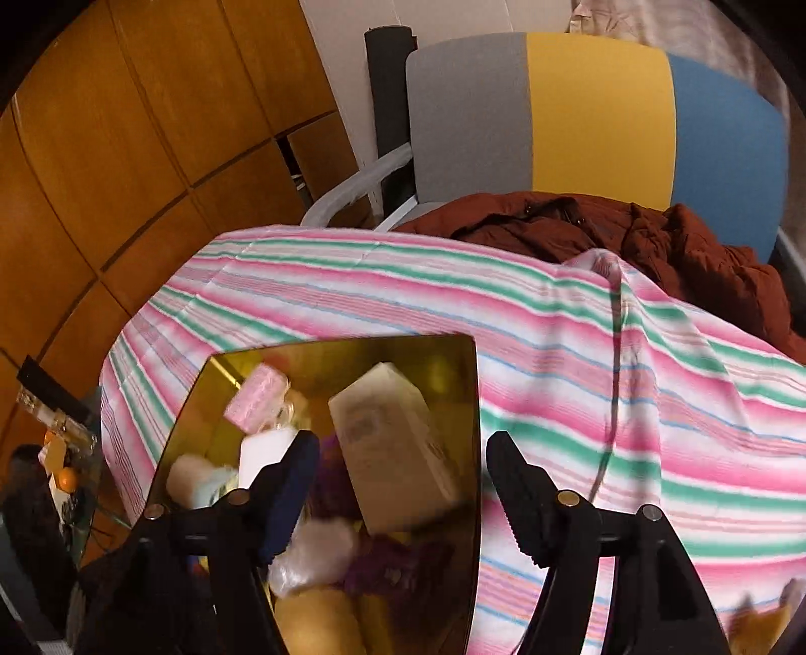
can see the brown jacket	Yes.
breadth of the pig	Pig not found.
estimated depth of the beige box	174 millimeters.
